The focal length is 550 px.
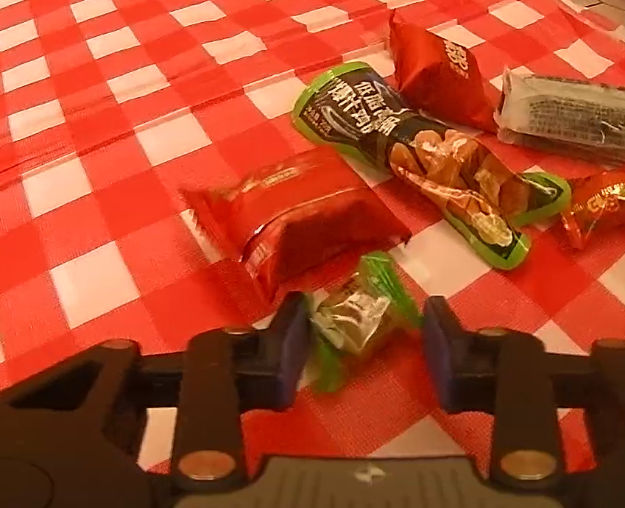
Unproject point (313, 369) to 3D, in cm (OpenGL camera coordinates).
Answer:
(0.0, -3.6, -16.7)

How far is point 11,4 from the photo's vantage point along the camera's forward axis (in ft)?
1.067

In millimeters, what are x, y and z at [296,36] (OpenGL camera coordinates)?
(-10, 118, -283)

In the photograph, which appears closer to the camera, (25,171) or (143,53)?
(25,171)

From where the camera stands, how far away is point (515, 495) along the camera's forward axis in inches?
2.25

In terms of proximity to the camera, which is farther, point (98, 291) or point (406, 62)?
point (406, 62)

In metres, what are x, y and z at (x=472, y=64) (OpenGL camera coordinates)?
(0.073, 0.086, -0.234)

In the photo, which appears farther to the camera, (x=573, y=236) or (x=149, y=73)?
(x=149, y=73)

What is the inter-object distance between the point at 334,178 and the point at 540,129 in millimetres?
100

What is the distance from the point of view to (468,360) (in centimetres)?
10.3

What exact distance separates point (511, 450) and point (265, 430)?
0.102m

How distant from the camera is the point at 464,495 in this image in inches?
2.31

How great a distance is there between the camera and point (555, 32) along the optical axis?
0.950 ft

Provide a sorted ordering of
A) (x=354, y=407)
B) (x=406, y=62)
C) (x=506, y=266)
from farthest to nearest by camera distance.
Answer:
(x=406, y=62)
(x=506, y=266)
(x=354, y=407)

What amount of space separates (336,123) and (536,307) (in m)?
0.108

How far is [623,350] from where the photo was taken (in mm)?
89

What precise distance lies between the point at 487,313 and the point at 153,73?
199mm

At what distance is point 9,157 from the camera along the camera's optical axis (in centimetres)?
22.5

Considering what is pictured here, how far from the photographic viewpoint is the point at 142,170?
220mm

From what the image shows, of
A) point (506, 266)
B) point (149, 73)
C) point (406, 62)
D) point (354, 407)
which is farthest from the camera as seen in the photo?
point (149, 73)

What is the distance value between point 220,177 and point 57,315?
8.5 cm

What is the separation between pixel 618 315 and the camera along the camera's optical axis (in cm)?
17.4

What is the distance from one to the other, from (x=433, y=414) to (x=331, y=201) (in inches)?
2.94
